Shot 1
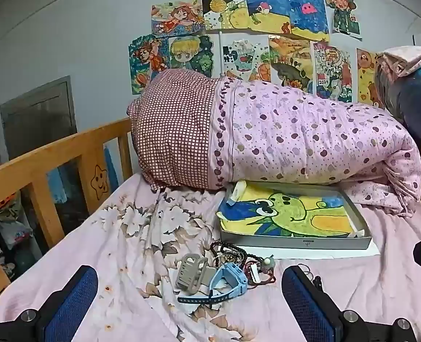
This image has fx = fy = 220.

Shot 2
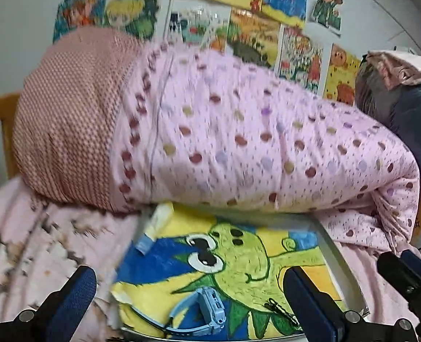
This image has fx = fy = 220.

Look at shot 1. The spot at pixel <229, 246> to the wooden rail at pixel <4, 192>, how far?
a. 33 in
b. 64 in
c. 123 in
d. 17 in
d.

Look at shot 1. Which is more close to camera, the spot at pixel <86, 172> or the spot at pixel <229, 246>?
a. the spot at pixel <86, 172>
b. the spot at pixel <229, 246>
b.

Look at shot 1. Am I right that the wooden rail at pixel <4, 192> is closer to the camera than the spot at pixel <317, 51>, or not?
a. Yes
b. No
a.

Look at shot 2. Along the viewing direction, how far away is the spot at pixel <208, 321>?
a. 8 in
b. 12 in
a.

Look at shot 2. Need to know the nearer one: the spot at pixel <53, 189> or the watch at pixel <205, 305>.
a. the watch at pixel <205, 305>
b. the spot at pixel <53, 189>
a.

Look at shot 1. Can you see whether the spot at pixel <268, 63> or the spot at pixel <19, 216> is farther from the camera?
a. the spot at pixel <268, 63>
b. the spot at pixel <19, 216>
b.

